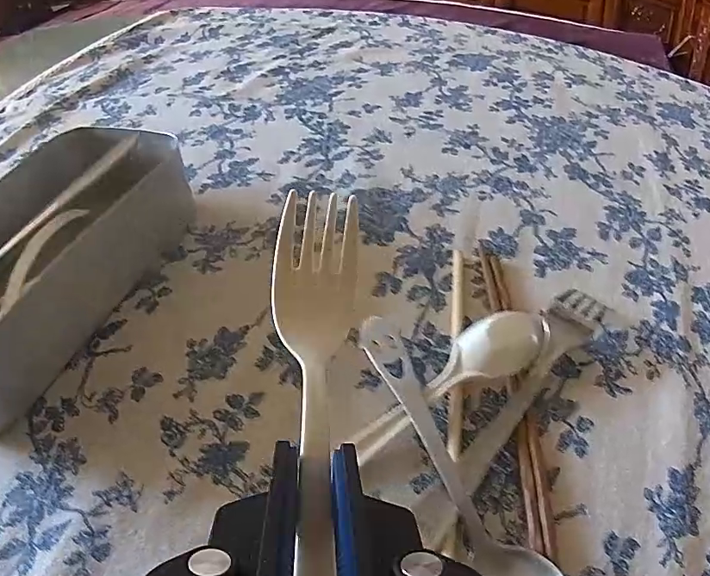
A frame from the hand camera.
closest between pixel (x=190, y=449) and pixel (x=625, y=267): pixel (x=190, y=449)
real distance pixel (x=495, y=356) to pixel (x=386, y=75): 0.368 meters
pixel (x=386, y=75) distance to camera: 0.503 meters
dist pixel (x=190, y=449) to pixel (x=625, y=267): 0.266 meters
